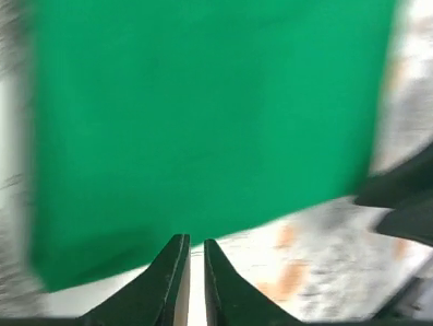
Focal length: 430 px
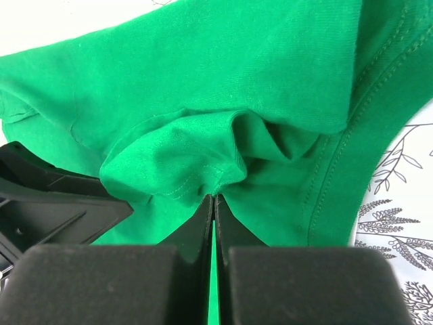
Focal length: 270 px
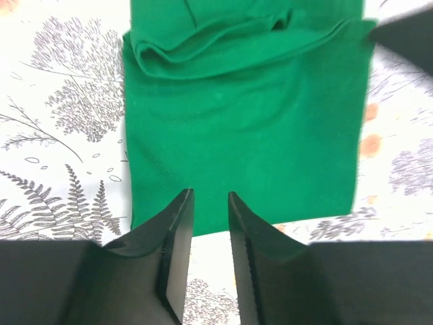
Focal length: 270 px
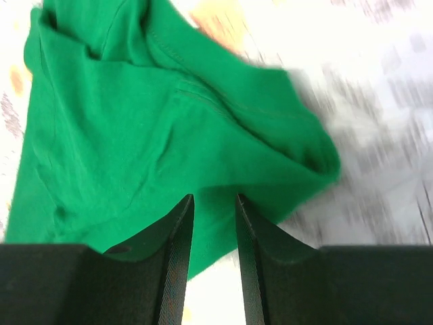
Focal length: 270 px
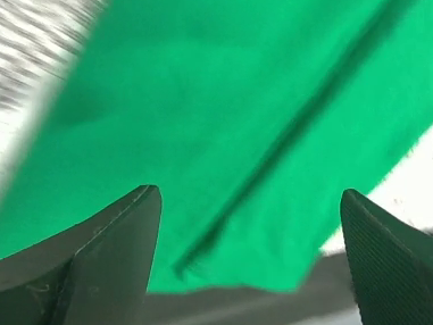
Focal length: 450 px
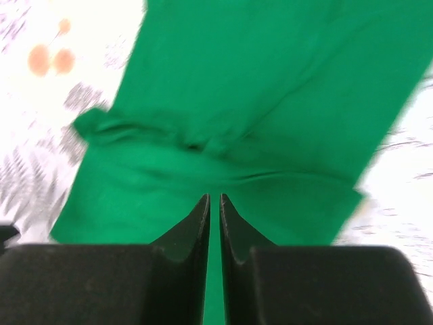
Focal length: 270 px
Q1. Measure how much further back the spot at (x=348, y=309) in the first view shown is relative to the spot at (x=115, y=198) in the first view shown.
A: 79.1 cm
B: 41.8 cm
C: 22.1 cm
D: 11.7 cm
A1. C

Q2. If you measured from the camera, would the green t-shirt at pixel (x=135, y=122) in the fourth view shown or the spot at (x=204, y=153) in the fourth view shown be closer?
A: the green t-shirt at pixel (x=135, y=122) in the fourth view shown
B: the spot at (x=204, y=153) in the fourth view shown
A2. B

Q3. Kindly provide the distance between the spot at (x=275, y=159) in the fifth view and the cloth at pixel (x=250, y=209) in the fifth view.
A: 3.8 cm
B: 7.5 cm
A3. A

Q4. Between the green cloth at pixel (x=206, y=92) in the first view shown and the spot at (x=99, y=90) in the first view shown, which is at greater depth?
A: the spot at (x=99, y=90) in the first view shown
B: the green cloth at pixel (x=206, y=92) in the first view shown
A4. B

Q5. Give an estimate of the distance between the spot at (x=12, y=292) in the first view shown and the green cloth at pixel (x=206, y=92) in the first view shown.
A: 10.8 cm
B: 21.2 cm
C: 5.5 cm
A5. A

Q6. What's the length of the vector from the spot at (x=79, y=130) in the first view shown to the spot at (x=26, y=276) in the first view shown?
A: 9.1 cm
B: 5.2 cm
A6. B

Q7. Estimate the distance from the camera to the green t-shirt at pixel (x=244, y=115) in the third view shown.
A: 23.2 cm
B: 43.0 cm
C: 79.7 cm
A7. A

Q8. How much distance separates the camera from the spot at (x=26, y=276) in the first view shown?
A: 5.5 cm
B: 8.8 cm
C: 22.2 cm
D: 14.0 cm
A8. D

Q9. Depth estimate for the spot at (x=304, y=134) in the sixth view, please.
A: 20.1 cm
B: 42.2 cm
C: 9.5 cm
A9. A

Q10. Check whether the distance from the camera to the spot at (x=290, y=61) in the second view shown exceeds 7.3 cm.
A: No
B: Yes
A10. B

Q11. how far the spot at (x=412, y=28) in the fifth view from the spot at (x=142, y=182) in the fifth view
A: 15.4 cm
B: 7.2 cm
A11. A

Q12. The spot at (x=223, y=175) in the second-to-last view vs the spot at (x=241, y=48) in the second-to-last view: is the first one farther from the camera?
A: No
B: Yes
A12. B

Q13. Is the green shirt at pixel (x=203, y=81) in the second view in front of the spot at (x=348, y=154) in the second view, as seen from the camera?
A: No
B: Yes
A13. A

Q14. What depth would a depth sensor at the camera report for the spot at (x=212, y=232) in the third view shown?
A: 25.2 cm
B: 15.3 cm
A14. A

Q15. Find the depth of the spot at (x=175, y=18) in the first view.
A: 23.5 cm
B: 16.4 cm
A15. B

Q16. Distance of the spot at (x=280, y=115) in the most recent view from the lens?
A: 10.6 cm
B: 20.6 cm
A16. B

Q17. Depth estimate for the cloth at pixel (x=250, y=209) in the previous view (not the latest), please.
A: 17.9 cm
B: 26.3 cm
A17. B

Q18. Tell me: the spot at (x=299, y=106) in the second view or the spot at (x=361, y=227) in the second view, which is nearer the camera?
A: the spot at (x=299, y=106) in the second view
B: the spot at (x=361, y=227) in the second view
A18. A

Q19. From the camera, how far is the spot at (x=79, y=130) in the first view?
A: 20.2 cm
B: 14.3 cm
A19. B

